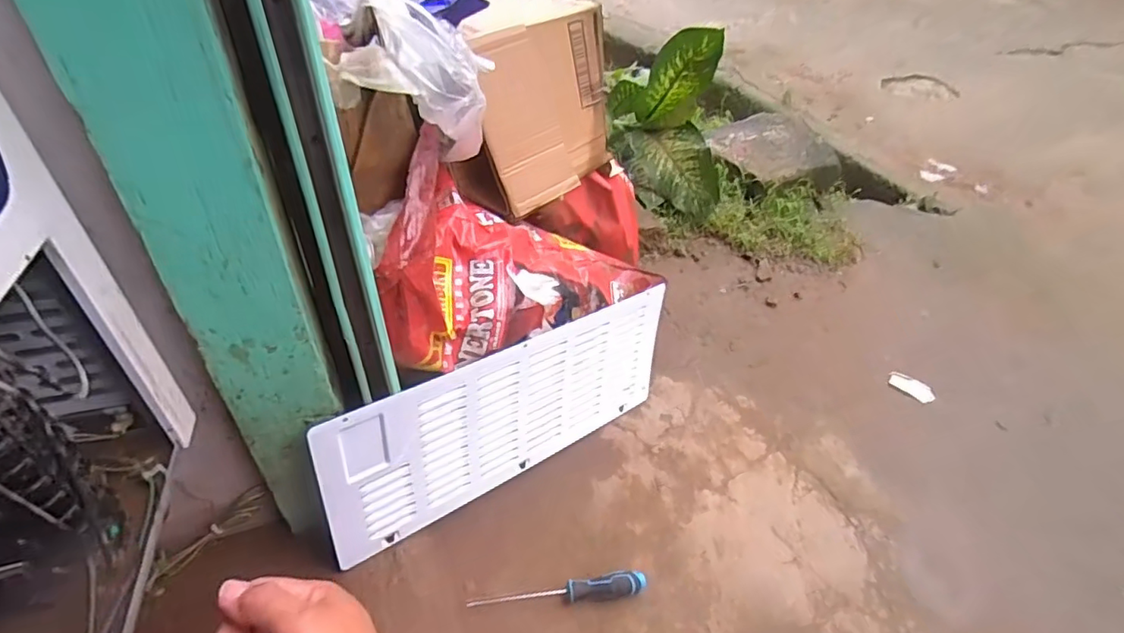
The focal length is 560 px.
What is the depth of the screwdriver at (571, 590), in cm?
78.6
